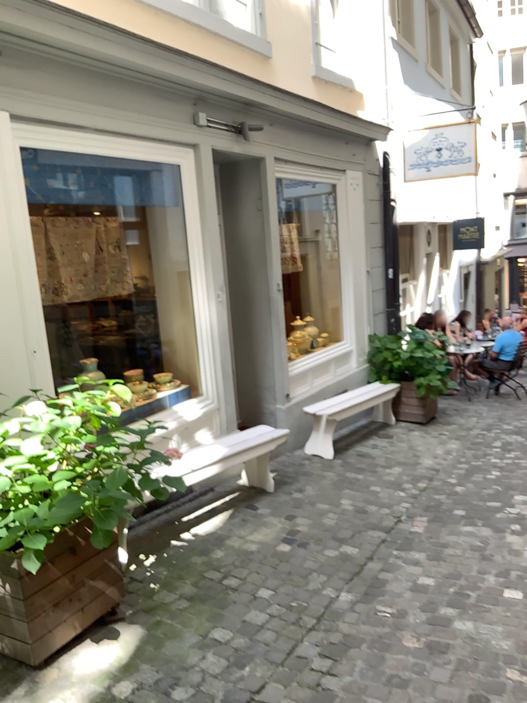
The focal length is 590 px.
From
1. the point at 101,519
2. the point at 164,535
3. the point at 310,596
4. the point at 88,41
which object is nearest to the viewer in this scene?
the point at 101,519

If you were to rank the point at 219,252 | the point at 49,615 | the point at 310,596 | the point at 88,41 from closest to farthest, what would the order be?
the point at 49,615 → the point at 310,596 → the point at 88,41 → the point at 219,252

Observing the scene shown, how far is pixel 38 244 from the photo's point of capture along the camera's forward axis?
3.75 meters

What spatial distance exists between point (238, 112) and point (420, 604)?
3.79m

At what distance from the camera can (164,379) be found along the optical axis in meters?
4.78

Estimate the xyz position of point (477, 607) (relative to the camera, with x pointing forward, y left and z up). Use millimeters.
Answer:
(2852, -1028, -1242)

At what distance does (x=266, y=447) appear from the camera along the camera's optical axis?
167 inches

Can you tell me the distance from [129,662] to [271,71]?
4.36 metres

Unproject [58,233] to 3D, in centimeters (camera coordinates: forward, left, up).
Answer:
(393, 138, 77)

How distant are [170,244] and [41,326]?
5.32 feet

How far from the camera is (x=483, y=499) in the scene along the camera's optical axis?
4.33m

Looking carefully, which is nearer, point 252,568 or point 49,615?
point 49,615

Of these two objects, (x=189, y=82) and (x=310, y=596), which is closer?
(x=310, y=596)

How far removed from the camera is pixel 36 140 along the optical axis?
3230 millimetres

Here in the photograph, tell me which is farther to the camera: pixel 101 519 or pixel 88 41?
pixel 88 41

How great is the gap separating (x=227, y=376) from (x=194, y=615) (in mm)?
2240

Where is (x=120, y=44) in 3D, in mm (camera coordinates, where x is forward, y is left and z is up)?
(3426, 834, 1771)

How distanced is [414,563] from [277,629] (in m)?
1.03

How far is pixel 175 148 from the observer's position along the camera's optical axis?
167 inches

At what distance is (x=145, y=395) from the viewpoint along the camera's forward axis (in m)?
4.31

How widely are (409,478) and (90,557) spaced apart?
2.99 m

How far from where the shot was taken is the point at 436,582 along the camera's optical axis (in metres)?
3.12

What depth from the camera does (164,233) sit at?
4648 mm
